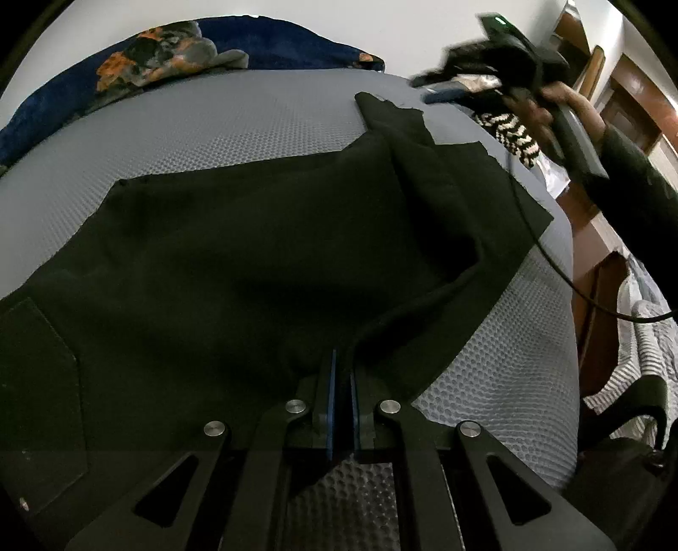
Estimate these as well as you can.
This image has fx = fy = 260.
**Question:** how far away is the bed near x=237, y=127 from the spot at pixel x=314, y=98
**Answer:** They're about 14.8 cm apart.

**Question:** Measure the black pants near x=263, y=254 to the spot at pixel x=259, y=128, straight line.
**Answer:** Roughly 17.8 cm.

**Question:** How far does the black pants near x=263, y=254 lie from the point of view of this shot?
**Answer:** The black pants near x=263, y=254 sits about 14.1 cm away.

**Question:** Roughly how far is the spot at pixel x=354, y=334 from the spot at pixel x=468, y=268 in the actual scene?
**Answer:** Close to 10.7 cm.

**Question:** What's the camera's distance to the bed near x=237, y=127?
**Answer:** About 22.5 cm.

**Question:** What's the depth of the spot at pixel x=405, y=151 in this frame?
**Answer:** The spot at pixel x=405, y=151 sits about 20.4 cm away.

